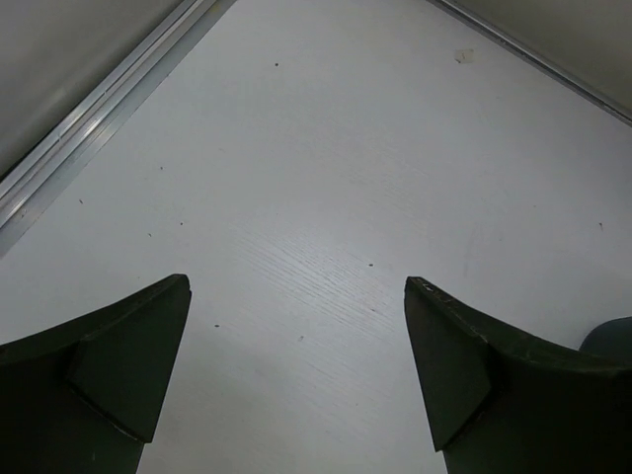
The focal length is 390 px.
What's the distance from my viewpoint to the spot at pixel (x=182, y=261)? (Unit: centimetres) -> approximately 35.3 cm
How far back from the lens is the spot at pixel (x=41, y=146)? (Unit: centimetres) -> approximately 38.4 cm
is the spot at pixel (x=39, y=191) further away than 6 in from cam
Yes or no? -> yes
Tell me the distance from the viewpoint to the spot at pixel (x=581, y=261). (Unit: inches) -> approximately 17.2 in
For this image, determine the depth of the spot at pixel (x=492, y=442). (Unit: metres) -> approximately 0.076 m
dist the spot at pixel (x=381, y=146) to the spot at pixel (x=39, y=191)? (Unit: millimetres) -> approximately 345 mm
